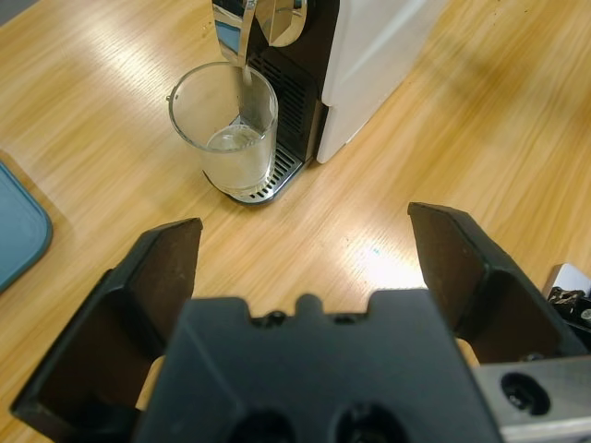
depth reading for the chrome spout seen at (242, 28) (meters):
0.143
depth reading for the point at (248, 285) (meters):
0.265
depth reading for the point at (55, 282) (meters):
0.248
